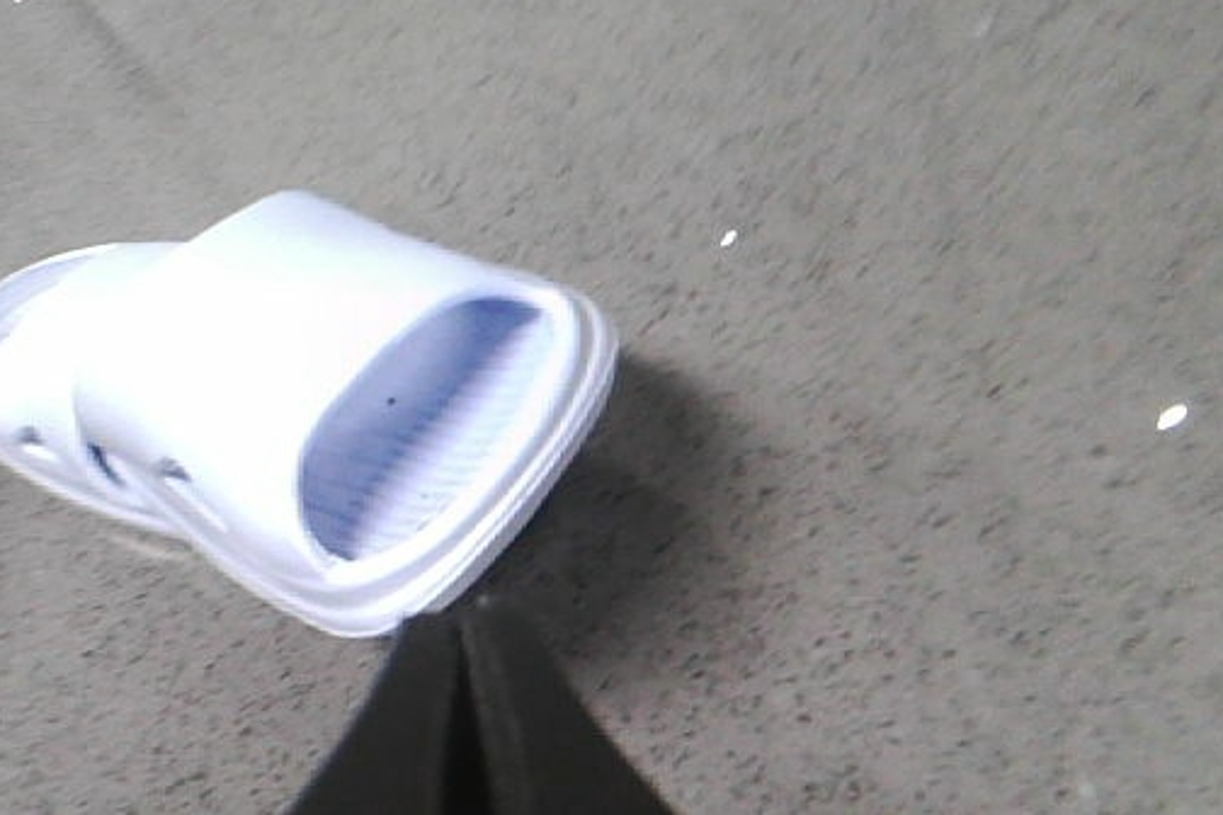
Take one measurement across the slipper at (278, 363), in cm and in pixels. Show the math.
Actual size ≈ 9.0 cm
Edge pixels: (187, 540), (355, 215)
Size in pixels = √((355 − 187)² + (540 − 215)²) = 366 px
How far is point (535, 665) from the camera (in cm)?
9.9
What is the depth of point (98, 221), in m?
0.54
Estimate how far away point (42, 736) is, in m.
0.35
